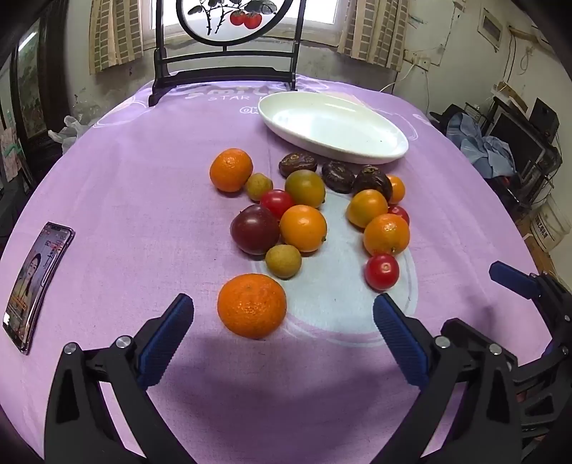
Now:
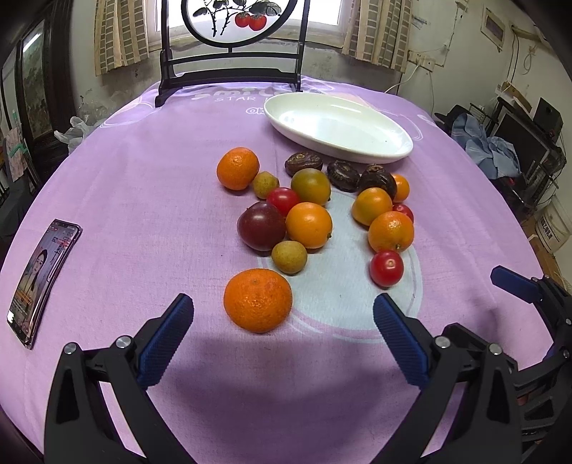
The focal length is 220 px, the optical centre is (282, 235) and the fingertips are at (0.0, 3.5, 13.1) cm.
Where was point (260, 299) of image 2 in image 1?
[253, 306]
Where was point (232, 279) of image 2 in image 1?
[225, 284]
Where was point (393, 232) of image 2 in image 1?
[388, 235]
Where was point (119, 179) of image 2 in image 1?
[111, 181]
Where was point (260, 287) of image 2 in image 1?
[253, 293]
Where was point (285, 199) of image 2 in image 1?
[278, 202]
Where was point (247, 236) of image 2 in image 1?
[240, 240]
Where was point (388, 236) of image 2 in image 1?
[383, 239]
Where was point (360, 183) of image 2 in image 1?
[355, 184]
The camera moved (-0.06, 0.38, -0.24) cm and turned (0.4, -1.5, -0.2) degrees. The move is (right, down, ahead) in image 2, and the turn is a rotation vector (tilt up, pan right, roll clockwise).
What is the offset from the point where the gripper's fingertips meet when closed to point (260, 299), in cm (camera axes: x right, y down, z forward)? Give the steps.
Same point in image 1: (253, 306)
Lens distortion: small
Corrected for the turn = (253, 306) rotated by (-0.4, 1.5, 0.2) degrees = (259, 307)
Shift in y = 307 - 299 = 8 px, too small to triangulate
Estimated depth ≈ 12.2 cm
Right of the camera ≈ -1.3 cm
Down from the camera ≈ 3.7 cm
Offset = (right, down, depth) - fingertips = (-1.3, 3.7, 12.2) - (0.0, 3.5, 13.1) = (-1.3, 0.2, -0.9) cm
Would the fingertips close on that exact spot? yes
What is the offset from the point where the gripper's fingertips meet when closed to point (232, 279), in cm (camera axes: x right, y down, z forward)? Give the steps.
Same point in image 1: (225, 284)
Lens distortion: small
Corrected for the turn = (225, 284) rotated by (-0.4, 1.5, 0.2) degrees = (231, 285)
Shift in y = 285 - 279 = 6 px, too small to triangulate
Estimated depth ≈ 13.6 cm
Right of the camera = (x - centre x) × depth / focal length = (232 - 282) × 13.6 / 220 = -3.1 cm
Down from the camera = (y - centre y) × depth / focal length = (279 - 235) × 13.6 / 220 = 2.7 cm
Offset = (right, down, depth) - fingertips = (-3.1, 2.7, 13.6) - (0.0, 3.5, 13.1) = (-3.1, -0.8, 0.5) cm
Would the fingertips close on that exact spot? maybe
